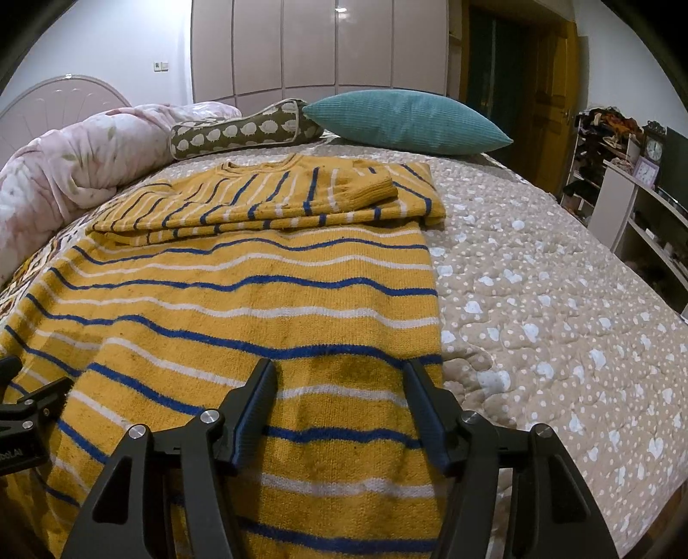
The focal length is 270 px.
Could you estimate how far the spot at (320, 110) is from the camera?
16.9 inches
Q: distance between the sweater located at (258, 293) and the beige dotted bed cover located at (538, 301)?
7.4 inches
Is it the spot at (305, 352) or the beige dotted bed cover located at (538, 301) that's closer to the camera?
The spot at (305, 352)
How far back from the lens is the sweater located at (258, 293)?
5.7 inches
Need depth of the spot at (373, 388) from the camera.
4.1 inches
So which is further, the spot at (428, 121) or the spot at (463, 400)?
The spot at (428, 121)
Say the depth of the spot at (135, 339).
4.4 inches
